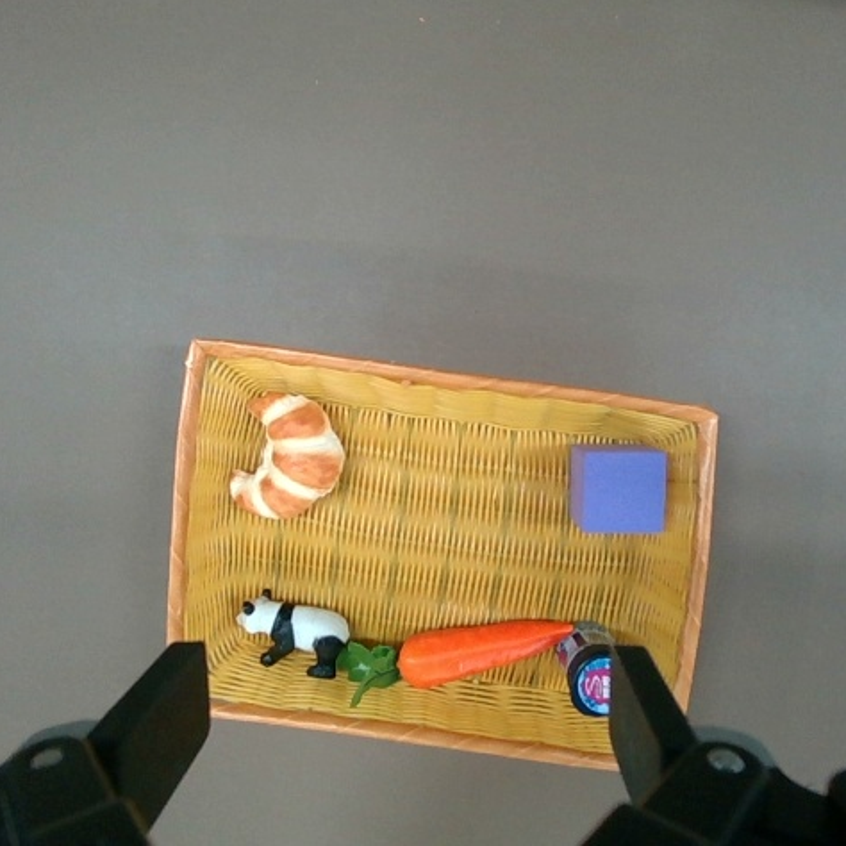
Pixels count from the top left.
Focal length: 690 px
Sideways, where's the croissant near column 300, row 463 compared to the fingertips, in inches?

Left: 4.1in

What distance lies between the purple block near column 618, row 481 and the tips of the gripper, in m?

0.366m

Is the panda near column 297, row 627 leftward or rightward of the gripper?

Left

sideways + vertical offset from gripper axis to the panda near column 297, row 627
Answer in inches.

Left: 4.4in, down: 5.1in

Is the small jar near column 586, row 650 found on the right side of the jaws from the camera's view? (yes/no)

Yes

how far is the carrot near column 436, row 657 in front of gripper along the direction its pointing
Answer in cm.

36.9cm

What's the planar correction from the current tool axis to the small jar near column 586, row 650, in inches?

Right: 4.3in, down: 5.2in

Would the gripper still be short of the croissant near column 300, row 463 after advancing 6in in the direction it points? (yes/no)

Yes

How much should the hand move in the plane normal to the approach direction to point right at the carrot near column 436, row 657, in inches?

Left: 0.1in, down: 6.1in

